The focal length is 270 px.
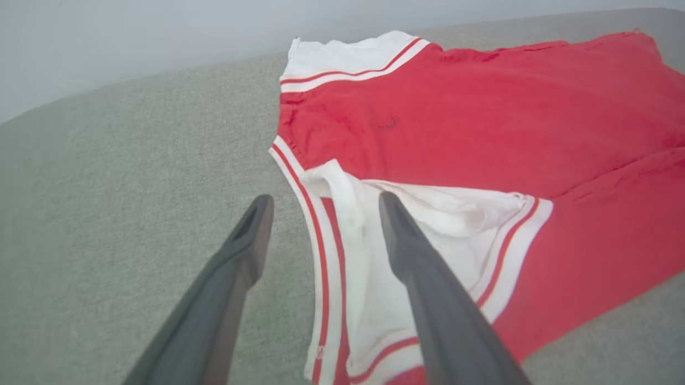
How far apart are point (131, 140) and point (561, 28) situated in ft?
1.679

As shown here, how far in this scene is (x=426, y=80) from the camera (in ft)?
0.838

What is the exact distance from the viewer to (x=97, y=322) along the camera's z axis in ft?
0.512

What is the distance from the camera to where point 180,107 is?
0.846ft

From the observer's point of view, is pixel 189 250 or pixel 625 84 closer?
pixel 189 250

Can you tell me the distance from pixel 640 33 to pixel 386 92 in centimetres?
38.0

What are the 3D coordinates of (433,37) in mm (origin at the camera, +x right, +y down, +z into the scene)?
(112, -192, 323)

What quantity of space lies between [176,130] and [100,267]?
0.123 m

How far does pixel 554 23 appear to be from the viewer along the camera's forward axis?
1.128ft

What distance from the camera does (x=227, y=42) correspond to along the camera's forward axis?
0.438 meters

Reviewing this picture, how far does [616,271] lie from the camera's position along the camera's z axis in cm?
16.4

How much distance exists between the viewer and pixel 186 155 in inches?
8.67

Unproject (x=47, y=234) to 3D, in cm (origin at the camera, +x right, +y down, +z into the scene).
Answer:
(-21.6, 3.2, 18.8)

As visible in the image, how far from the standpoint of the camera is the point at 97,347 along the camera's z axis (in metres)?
0.150

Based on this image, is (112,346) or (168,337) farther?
(112,346)

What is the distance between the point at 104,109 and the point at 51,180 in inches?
3.64

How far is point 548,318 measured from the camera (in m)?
0.152

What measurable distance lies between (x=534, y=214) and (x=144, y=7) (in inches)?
21.10

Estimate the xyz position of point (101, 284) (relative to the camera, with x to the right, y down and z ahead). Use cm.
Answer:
(-15.2, 5.9, 16.7)

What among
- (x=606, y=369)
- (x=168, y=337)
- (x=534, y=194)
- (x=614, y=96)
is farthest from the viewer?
(x=614, y=96)

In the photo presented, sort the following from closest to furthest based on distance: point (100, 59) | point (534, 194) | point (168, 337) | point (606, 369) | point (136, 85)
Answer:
point (168, 337), point (606, 369), point (534, 194), point (136, 85), point (100, 59)

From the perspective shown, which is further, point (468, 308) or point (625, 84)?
point (625, 84)

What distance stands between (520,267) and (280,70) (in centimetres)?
27.9
